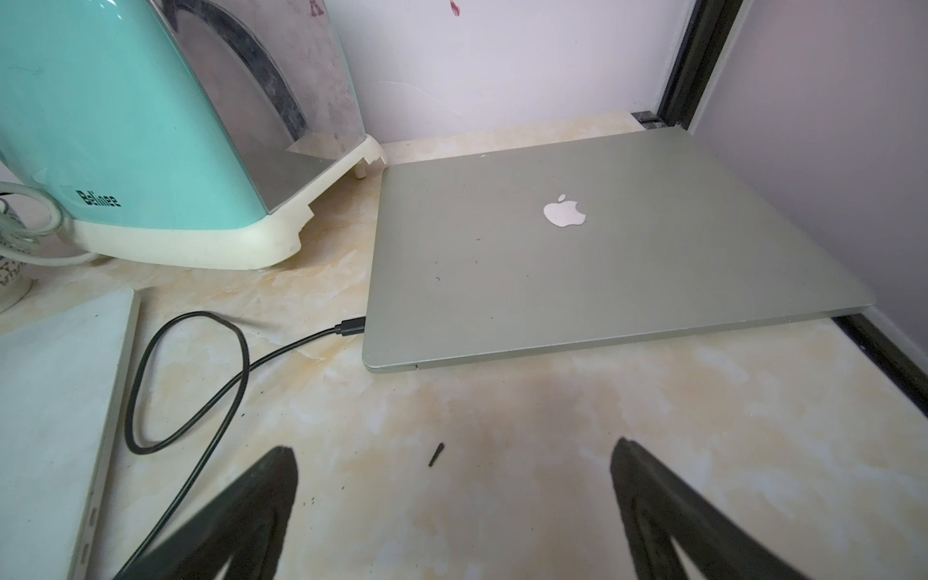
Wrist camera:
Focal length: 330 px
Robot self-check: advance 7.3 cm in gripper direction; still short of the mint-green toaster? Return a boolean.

true

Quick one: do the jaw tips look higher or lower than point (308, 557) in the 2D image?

higher

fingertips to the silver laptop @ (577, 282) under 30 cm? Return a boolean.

true

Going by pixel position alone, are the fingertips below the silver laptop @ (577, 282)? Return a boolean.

true

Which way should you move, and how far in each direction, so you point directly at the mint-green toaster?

19.2 cm to the left and 8.1 cm up

